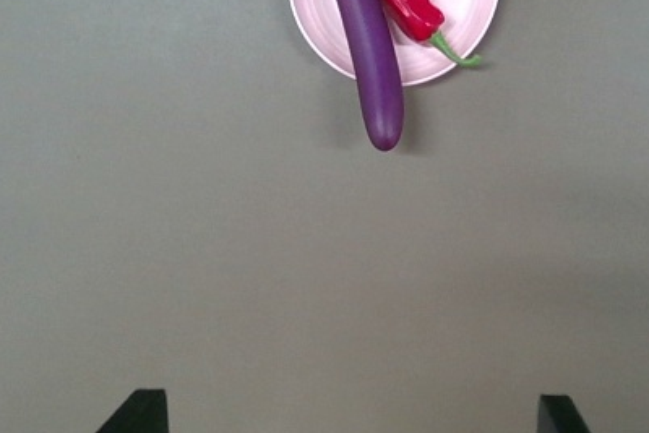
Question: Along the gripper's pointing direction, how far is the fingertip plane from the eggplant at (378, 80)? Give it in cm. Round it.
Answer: 41 centimeters

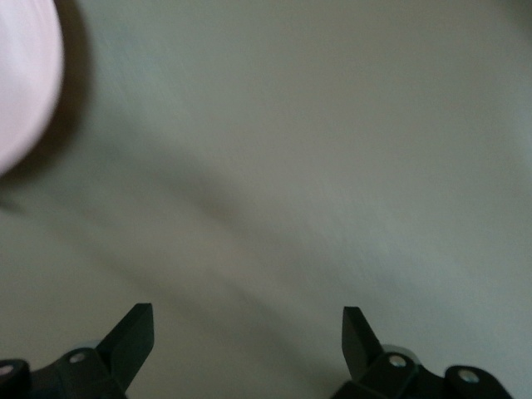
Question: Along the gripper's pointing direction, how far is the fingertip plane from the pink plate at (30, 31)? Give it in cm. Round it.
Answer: 6 centimeters

